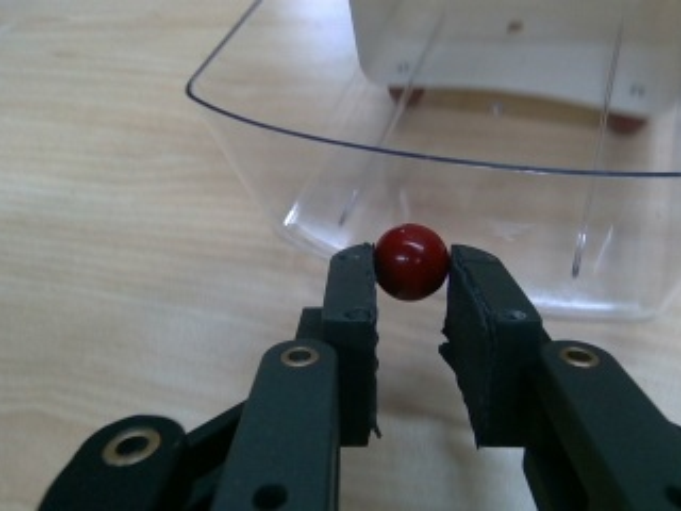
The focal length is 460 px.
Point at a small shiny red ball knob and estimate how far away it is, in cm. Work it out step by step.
Position in the image: (411, 260)
Opposite edges: (411, 224), (411, 301)
Span in pixels = 301 - 224 = 77 px
Actual span ≈ 1.8 cm
Distance = focal length × actual span / span in pixels = 460 × 1.8 / 77 = 10.8 cm
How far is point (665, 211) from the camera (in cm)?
15.8
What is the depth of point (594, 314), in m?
0.137
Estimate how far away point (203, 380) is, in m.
0.139
